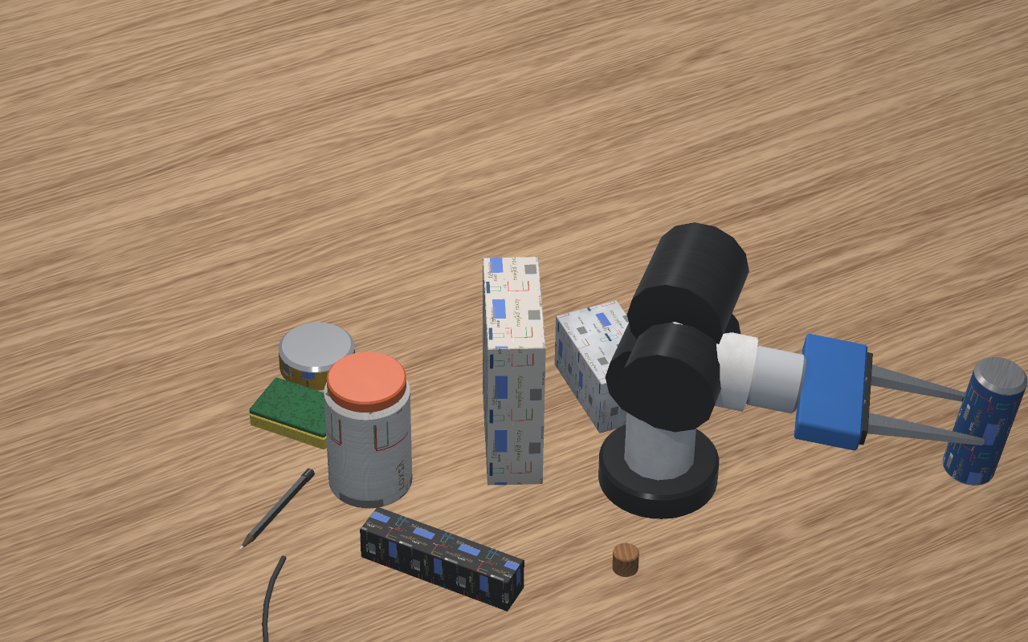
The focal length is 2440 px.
Input: i need the depth for the can at pixel (985, 420)
Report lengths in feet.
Output: The depth is 7.8 feet.
Input: How far away from the viewer does the surface at (550, 239) sit, in feet?
Output: Around 9.6 feet.
Input: Need depth of the cylinder at pixel (626, 559) from the camera. Report lengths in feet.
Output: About 8.1 feet.
Input: Would the box at pixel (513, 370) be more than 20 feet from the camera in this shot?
Output: No
